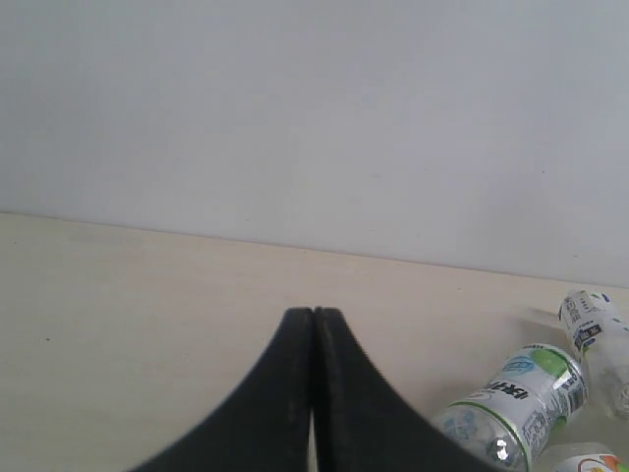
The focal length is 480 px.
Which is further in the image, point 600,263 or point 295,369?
point 600,263

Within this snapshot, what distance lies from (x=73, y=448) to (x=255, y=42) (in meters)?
0.45

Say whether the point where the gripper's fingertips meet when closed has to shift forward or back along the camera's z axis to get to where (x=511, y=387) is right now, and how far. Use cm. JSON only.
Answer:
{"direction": "forward", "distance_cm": 26.5}

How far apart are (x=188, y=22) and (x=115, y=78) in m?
0.12

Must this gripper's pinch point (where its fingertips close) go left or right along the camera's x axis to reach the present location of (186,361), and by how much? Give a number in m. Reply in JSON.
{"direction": "left", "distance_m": 0.118}

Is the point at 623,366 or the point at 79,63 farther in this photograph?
the point at 79,63

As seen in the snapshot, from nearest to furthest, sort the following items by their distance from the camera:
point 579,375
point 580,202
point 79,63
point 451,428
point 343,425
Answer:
point 343,425 < point 451,428 < point 579,375 < point 79,63 < point 580,202

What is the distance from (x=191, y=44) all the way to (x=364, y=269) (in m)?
0.37

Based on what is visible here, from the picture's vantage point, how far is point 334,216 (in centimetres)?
69.5

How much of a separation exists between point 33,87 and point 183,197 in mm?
222

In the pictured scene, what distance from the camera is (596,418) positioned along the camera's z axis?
18.14 inches

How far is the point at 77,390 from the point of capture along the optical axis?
398mm

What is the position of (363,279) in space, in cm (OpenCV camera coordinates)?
(6.9, 8.9, 65.6)

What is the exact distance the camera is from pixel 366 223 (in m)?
0.70

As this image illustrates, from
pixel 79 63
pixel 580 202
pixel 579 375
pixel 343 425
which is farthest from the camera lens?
pixel 580 202

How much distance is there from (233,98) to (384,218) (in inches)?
10.62

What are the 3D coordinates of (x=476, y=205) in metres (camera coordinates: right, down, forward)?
(0.235, -0.013, 0.696)

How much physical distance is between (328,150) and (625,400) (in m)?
0.42

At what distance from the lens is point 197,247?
669 mm

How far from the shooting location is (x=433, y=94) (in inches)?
24.51

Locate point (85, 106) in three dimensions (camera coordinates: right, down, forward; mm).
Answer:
(-285, -135, 613)

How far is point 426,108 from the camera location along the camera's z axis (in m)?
0.63

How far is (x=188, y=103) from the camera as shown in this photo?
615 millimetres

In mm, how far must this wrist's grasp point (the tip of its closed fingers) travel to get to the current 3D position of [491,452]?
274

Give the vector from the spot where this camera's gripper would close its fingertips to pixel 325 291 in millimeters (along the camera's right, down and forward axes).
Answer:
(15, 65, 489)

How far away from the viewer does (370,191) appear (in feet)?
2.23
